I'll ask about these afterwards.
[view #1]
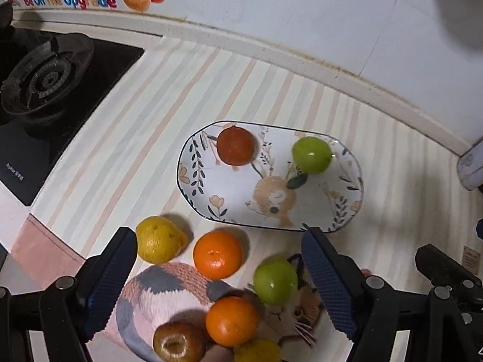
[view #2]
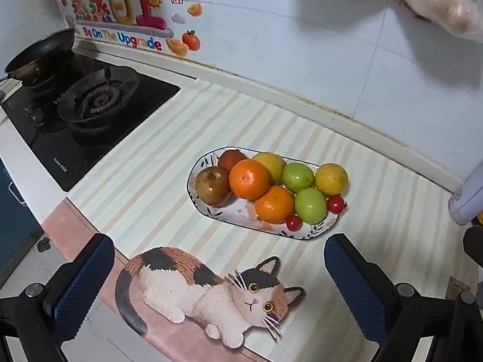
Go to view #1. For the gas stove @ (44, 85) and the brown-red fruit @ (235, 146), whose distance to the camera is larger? gas stove
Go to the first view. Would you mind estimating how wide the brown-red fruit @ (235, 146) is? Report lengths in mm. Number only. 56
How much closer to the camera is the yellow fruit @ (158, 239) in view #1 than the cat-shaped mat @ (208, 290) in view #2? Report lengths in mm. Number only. 80
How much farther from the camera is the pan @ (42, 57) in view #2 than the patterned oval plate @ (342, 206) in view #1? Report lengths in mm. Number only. 296
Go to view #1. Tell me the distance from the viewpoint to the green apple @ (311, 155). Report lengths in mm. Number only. 342
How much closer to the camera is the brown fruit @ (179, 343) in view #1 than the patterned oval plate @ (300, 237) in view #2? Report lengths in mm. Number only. 150
